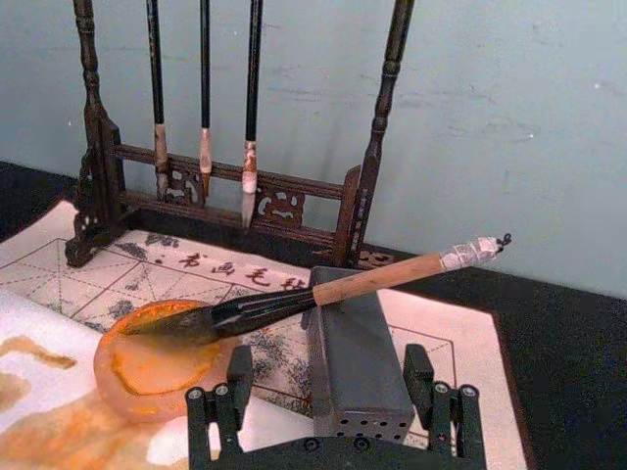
distance camera to the amber inkstone at column 158, row 367: 25.4 centimetres.
dist the spot at pixel column 204, row 274 to the amber inkstone at column 158, row 367: 13.2 centimetres.
the spot at pixel column 587, row 308 z-depth: 40.0 centimetres.
point-to-point distance the spot at pixel column 278, row 334–the spot at pixel column 597, row 316: 32.7 centimetres.
viewer distance to the spot at pixel column 561, row 434: 26.6 centimetres.
the spot at pixel column 278, row 334 or the spot at pixel column 597, row 316 farther away: The spot at pixel column 597, row 316.
closer one (the spot at pixel column 204, row 274, the spot at pixel column 126, row 375): The spot at pixel column 126, row 375.
